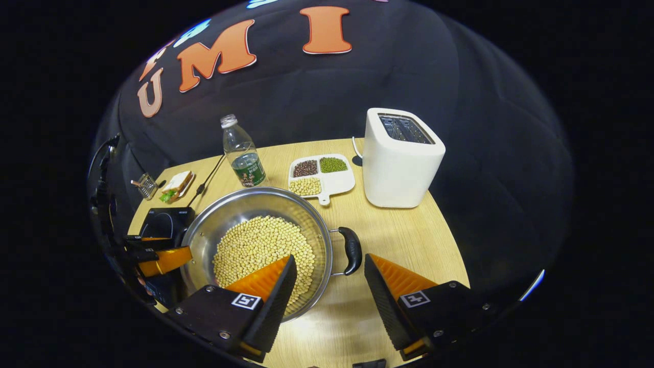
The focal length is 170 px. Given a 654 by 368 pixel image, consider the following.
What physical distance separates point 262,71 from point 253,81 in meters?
0.052

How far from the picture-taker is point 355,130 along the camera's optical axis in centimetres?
58.8

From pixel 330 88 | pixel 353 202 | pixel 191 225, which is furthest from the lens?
pixel 330 88

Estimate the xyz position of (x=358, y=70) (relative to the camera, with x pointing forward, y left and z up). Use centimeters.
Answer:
(41.1, -10.4, 45.0)

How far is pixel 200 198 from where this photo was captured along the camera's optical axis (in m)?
0.363

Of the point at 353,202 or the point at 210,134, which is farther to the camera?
the point at 210,134

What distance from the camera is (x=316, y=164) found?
16.34 inches

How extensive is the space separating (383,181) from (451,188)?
1.786 ft

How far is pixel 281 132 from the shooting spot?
58.5 centimetres

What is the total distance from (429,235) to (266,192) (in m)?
0.310

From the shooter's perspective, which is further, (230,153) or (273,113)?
(273,113)

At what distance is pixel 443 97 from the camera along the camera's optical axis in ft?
1.350

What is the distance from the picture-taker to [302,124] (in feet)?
1.861

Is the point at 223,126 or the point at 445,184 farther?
the point at 445,184

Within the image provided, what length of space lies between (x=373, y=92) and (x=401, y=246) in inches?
21.66

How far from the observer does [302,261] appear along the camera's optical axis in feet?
0.731

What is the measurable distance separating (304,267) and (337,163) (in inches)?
11.50

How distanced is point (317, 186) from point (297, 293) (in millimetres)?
238

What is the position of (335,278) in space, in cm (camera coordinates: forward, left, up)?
(21.5, -1.2, -15.7)

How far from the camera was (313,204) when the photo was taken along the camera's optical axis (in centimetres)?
33.3

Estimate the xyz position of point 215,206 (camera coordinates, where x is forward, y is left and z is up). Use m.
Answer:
(0.253, 0.211, -0.039)

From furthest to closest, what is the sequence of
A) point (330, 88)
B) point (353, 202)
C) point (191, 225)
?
point (330, 88) → point (353, 202) → point (191, 225)

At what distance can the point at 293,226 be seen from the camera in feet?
0.894
